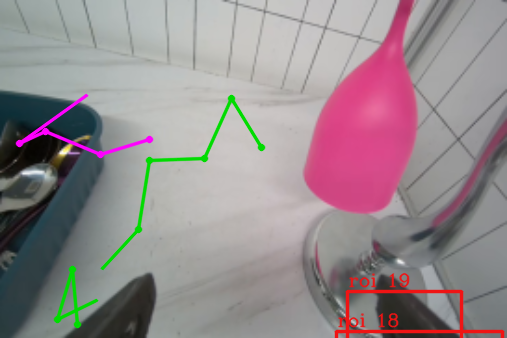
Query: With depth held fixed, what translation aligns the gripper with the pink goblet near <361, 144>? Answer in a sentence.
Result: Lining the jaws up with the pink goblet near <361, 144> requires a translation of 71 mm right and 19 mm up.
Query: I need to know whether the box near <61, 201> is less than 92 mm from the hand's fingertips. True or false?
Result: false
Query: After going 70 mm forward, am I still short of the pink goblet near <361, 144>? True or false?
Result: true
